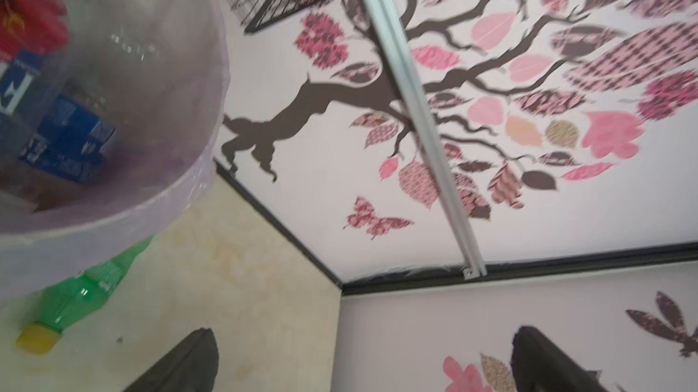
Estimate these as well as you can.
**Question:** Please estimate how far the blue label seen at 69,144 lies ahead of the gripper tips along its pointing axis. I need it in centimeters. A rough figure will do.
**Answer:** about 14 centimeters

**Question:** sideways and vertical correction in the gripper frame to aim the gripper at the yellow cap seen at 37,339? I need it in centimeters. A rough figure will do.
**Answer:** 32 centimeters left, 20 centimeters down

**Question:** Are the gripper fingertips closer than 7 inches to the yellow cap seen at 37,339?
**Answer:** no

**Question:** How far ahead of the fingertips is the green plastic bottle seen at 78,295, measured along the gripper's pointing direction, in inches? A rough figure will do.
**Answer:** about 8 inches

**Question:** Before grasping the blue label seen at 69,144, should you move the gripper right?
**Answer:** no

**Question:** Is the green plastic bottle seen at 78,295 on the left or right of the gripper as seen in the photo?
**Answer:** left

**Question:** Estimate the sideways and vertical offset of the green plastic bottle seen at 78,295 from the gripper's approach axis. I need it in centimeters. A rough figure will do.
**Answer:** 31 centimeters left, 18 centimeters down

